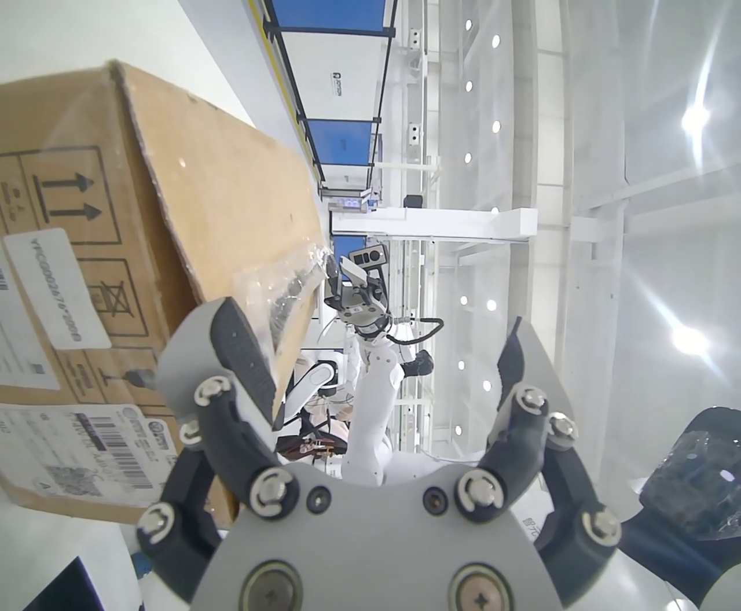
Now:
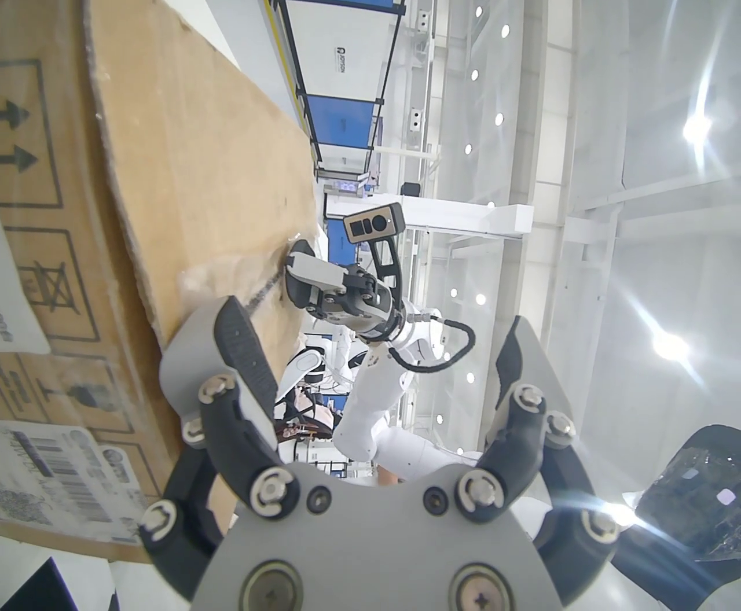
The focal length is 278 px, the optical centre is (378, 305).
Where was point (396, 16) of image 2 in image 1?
[387, 38]
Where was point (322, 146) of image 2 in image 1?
[324, 166]
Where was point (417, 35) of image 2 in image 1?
[410, 53]
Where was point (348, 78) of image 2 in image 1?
[346, 101]
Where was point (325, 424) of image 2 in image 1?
[341, 438]
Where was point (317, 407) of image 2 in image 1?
[332, 421]
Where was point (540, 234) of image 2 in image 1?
[546, 235]
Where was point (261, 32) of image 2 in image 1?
[261, 65]
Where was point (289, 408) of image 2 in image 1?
[304, 424]
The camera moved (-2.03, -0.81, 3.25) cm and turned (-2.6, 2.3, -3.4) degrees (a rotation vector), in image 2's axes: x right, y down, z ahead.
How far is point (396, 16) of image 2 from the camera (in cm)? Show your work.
In image 1: (387, 38)
Lens distortion: too large to triangulate
Depth: about 222.5 cm
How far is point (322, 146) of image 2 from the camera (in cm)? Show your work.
In image 1: (324, 166)
Lens distortion: small
With the camera's turn undone = (324, 166) rotated by (2.6, -2.3, 3.4) degrees = (320, 145)
Disparity in x = 320 - 322 = -2 px, too small to triangulate
Depth: about 459.6 cm
